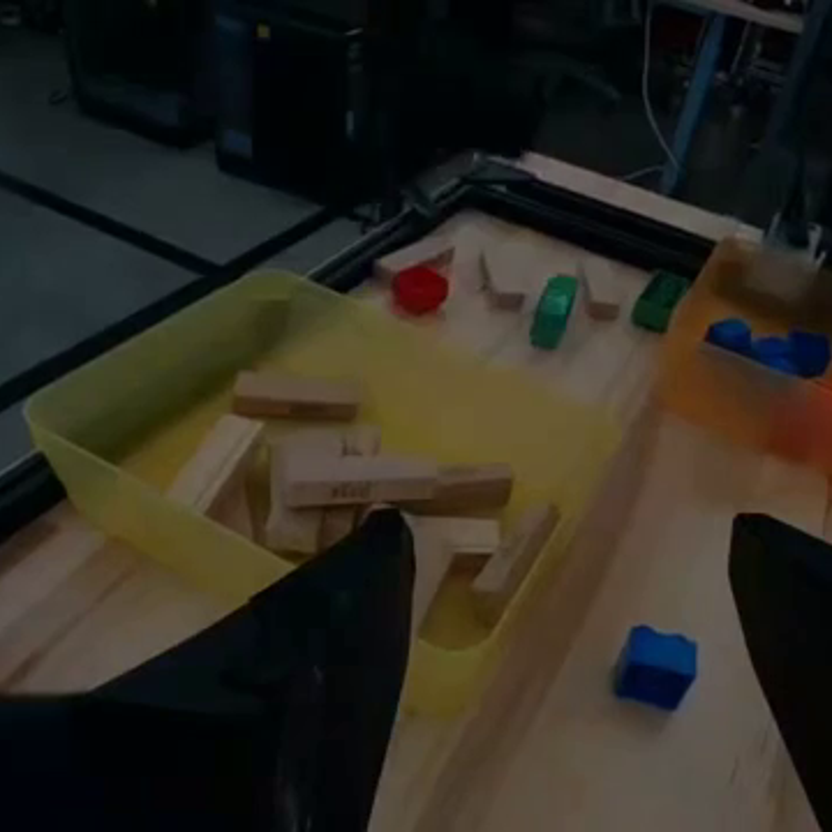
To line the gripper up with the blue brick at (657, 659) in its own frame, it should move 5.5 cm right and 16.7 cm down.
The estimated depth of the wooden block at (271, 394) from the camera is 46.3 cm.
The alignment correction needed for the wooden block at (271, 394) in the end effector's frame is 16.3 cm left and 8.6 cm down.
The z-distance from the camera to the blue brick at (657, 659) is 34.7 cm.
